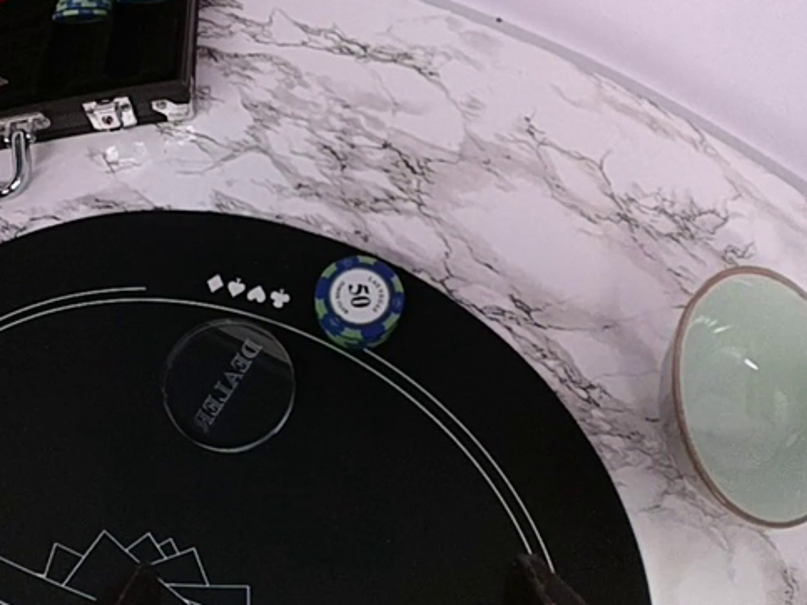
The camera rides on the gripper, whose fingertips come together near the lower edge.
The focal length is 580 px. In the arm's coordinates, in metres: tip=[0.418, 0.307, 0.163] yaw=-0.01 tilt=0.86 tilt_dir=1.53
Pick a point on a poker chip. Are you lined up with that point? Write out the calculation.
Poker chip: at (360, 289)
Going straight down, the gripper lands at: (323, 561)
Error right in the picture ≈ 0.018 m
Error up in the picture ≈ 0.118 m
Picture right, in the arm's axes = (cos(yaw), sin(yaw)) = (cos(-0.01), sin(-0.01)) = (1.000, -0.010)
Picture up, in the arm's axes = (-sin(yaw), cos(yaw)) = (0.010, 1.000)
Move = error right × picture right + error up × picture up = 0.018 × (1.000, -0.010) + 0.118 × (0.010, 1.000) = (0.019, 0.118) m
New position = tip + move = (0.418, 0.307) + (0.019, 0.118) = (0.437, 0.425) m
Distance to move = √(0.019² + 0.118²) = 0.120 m
Lined up (within 0.02 m)? 0.120 ≥ 0.02, so no
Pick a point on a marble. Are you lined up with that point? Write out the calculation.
Marble: at (385, 122)
Going straight down, the gripper lands at: (323, 561)
Error right in the picture ≈ 0.039 m
Error up in the picture ≈ 0.233 m
Picture right, in the arm's axes = (cos(yaw), sin(yaw)) = (cos(-0.01), sin(-0.01)) = (1.000, -0.010)
Picture up, in the arm's axes = (-sin(yaw), cos(yaw)) = (0.010, 1.000)
Move = error right × picture right + error up × picture up = 0.039 × (1.000, -0.010) + 0.233 × (0.010, 1.000) = (0.041, 0.233) m
New position = tip + move = (0.418, 0.307) + (0.041, 0.233) = (0.459, 0.540) m
Distance to move = √(0.041² + 0.233²) = 0.237 m
Lined up (within 0.02 m)? 0.237 ≥ 0.02, so no
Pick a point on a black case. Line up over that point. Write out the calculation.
Black case: at (72, 72)
Going straight down, the gripper lands at: (323, 561)
Error right in the picture ≈ -0.148 m
Error up in the picture ≈ 0.260 m
Picture right, in the arm's axes = (cos(yaw), sin(yaw)) = (cos(-0.01), sin(-0.01)) = (1.000, -0.010)
Picture up, in the arm's axes = (-sin(yaw), cos(yaw)) = (0.010, 1.000)
Move = error right × picture right + error up × picture up = -0.148 × (1.000, -0.010) + 0.260 × (0.010, 1.000) = (-0.145, 0.261) m
New position = tip + move = (0.418, 0.307) + (-0.145, 0.261) = (0.273, 0.568) m
Distance to move = √((-0.145)² + 0.261²) = 0.299 m
Lined up to begin with (within 0.02 m)? 0.299 ≥ 0.02, so no
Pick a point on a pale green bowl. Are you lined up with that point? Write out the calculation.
Pale green bowl: at (756, 380)
Going straight down, the gripper lands at: (323, 561)
Error right in the picture ≈ 0.219 m
Error up in the picture ≈ 0.064 m
Picture right, in the arm's axes = (cos(yaw), sin(yaw)) = (cos(-0.01), sin(-0.01)) = (1.000, -0.010)
Picture up, in the arm's axes = (-sin(yaw), cos(yaw)) = (0.010, 1.000)
Move = error right × picture right + error up × picture up = 0.219 × (1.000, -0.010) + 0.064 × (0.010, 1.000) = (0.220, 0.062) m
New position = tip + move = (0.418, 0.307) + (0.220, 0.062) = (0.638, 0.369) m
Distance to move = √(0.220² + 0.062²) = 0.229 m
Lined up (within 0.02 m)? 0.229 ≥ 0.02, so no
